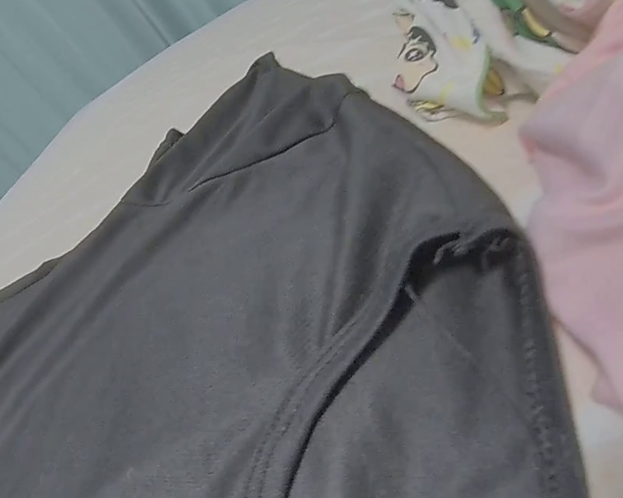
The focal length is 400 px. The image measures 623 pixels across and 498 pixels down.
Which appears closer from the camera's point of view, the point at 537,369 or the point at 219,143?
the point at 537,369

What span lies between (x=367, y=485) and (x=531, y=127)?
0.388 feet

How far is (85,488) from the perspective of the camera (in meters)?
0.117

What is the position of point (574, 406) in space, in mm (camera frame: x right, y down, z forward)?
(65, 34, 86)

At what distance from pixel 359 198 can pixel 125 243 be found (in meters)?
0.150

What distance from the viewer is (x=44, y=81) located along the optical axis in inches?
60.64

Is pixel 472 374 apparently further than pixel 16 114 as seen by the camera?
No

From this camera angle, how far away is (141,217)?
246 millimetres

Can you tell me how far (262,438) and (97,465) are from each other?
2.92 inches

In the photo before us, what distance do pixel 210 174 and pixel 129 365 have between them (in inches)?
4.97

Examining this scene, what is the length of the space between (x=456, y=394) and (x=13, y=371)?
244mm

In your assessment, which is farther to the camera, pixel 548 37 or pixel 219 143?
pixel 219 143

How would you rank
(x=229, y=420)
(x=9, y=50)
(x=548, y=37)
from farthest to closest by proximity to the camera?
(x=9, y=50), (x=548, y=37), (x=229, y=420)

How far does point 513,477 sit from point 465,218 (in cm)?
7.1

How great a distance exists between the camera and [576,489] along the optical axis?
0.071 metres

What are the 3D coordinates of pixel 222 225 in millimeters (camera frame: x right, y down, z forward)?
(-44, -12, 201)

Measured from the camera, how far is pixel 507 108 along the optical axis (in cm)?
17.7

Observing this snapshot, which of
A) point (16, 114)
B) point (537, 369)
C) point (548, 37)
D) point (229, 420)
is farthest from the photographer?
point (16, 114)

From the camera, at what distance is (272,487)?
0.310 feet

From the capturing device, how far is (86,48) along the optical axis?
57.22 inches

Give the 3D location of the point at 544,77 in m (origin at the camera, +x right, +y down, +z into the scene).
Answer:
(0.095, -0.071, 0.154)

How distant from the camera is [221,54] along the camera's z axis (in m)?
0.565

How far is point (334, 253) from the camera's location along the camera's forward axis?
0.489 ft
